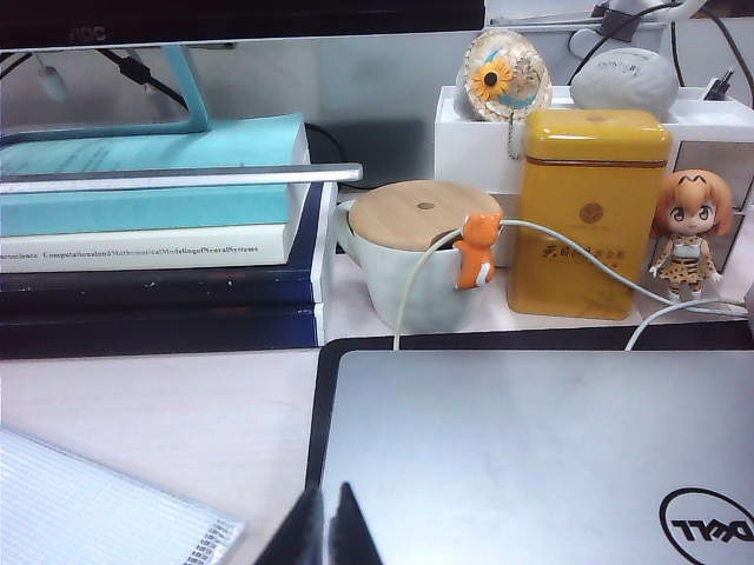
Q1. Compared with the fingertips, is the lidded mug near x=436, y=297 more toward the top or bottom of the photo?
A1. top

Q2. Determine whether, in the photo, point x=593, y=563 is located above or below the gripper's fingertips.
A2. below

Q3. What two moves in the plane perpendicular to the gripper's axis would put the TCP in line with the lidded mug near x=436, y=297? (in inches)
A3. 1.5 in to the right, 4.3 in down

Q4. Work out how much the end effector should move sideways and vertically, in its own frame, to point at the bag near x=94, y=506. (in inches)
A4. 5.2 in to the left, 5.8 in down

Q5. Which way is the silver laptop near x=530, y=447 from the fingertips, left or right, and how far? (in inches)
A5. 3.0 in to the right

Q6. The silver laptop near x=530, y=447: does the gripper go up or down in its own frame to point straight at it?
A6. down

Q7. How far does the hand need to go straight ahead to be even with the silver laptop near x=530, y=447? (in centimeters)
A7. 11.3 cm

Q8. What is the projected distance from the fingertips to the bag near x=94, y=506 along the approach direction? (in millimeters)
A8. 100 mm

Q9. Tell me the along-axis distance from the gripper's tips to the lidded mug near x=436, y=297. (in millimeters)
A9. 228 mm

